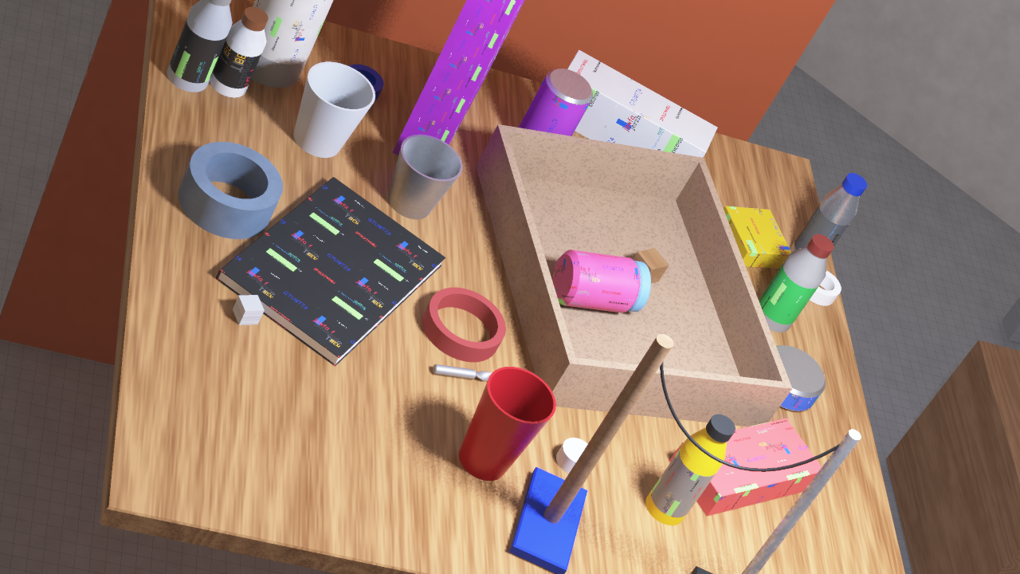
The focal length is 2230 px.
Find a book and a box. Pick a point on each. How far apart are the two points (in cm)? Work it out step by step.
Book: pixel (331, 269), depth ≈ 258.8 cm
Box: pixel (759, 453), depth ≈ 262.4 cm
Difference in the image plane ≈ 54.4 cm
Depth difference = 262.4 - 258.8 = 3.6 cm
Total distance = √(difference in the image plane² + depth difference²) = √(54.4² + 3.6²) = 54.5 cm
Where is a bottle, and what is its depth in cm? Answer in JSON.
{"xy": [833, 212], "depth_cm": 291.4}
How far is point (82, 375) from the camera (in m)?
3.640
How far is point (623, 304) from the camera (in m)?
2.717
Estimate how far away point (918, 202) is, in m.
4.964
